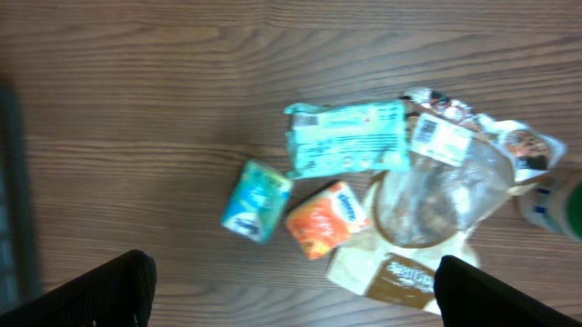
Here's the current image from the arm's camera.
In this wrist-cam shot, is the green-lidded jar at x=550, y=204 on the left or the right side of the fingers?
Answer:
right
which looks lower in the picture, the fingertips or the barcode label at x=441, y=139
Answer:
the fingertips
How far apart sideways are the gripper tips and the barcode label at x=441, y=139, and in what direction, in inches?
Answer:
5.6 to the right
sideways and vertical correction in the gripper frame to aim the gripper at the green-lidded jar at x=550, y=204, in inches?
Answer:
9.4 to the right, 3.2 down
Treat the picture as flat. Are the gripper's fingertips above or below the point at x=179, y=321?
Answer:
above
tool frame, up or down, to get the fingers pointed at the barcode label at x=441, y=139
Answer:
down
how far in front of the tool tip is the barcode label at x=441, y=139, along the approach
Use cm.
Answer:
19.2
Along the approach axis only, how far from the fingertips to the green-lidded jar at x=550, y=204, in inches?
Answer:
6.1
